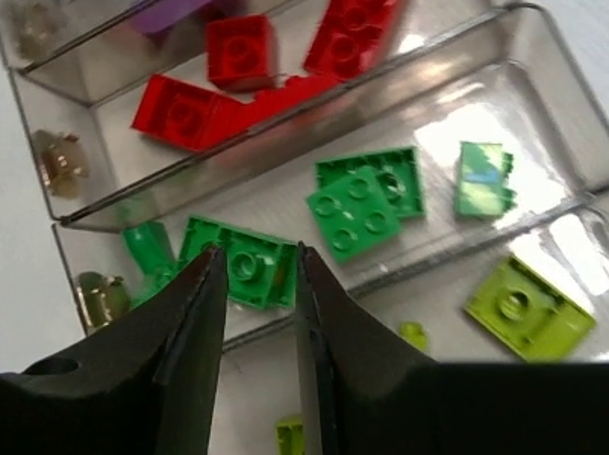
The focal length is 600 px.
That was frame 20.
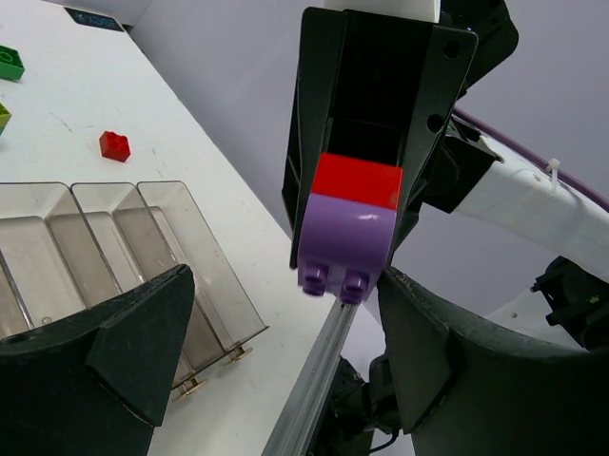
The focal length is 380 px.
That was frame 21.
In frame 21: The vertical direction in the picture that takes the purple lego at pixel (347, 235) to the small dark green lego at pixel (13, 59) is up.
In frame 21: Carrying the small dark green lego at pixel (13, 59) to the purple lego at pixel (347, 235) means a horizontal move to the right in the frame.
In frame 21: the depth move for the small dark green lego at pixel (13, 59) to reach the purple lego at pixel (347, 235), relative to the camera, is closer
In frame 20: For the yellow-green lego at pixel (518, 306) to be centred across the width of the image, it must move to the left.
